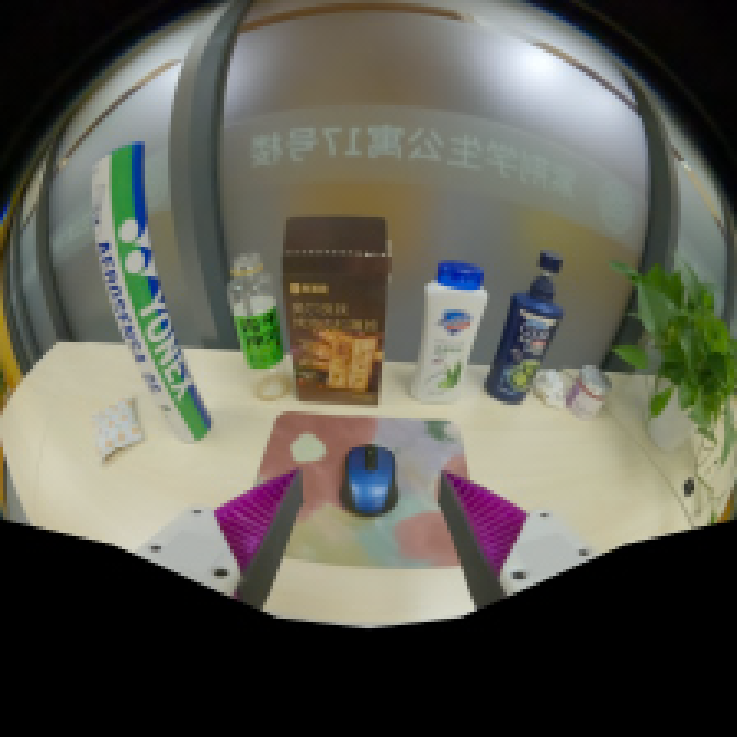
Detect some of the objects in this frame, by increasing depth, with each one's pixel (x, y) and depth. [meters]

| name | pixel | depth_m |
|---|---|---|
| colorful mouse pad | [416, 534] | 0.265 |
| blue computer mouse | [370, 488] | 0.277 |
| brown box | [337, 271] | 0.291 |
| white plastic bottle | [455, 301] | 0.318 |
| clear bottle | [251, 297] | 0.318 |
| dark blue pump bottle | [534, 317] | 0.328 |
| small white jar | [590, 389] | 0.363 |
| small white packet | [551, 389] | 0.413 |

